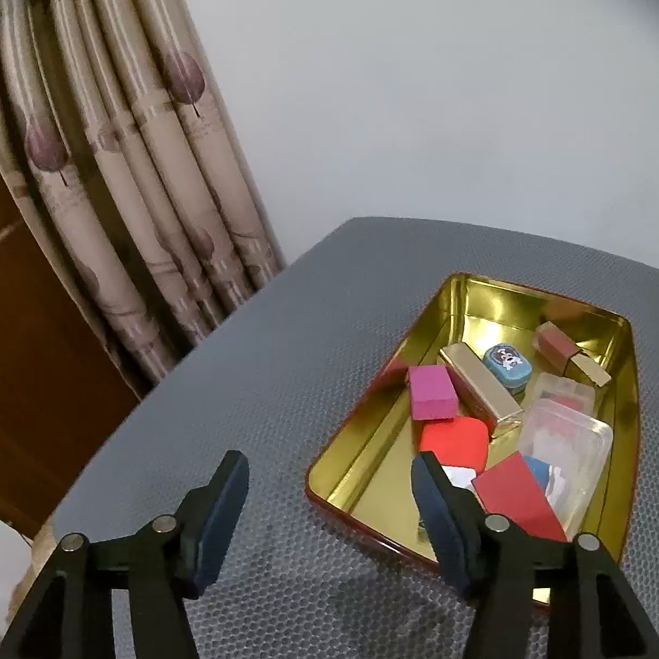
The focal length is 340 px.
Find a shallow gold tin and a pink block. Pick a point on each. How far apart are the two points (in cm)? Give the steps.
Shallow gold tin: at (359, 478), depth: about 21.8 cm
Pink block: at (432, 397), depth: about 21.2 cm
Offset in the image plane: about 7.3 cm
Depth offset = 21.8 - 21.2 = 0.6 cm
Straight-line distance = sqrt(offset in the image plane^2 + depth offset^2) = sqrt(7.3^2 + 0.6^2) = 7.3 cm
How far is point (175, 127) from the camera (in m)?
0.498
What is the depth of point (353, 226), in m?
0.520
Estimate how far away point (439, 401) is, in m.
0.209
